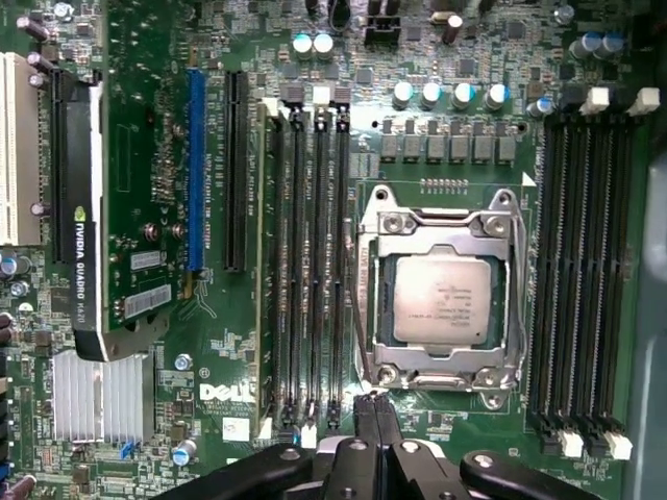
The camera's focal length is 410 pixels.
please estimate depth for the cpu cover at (438, 235)
Around 18.4cm.
whats closer to the camera the graphics card at (76, 208) or the spot at (317, 376)
The graphics card at (76, 208).
Next: the spot at (360, 425) or the thin metal lever at (361, 339), which is closer to the camera?
The spot at (360, 425).
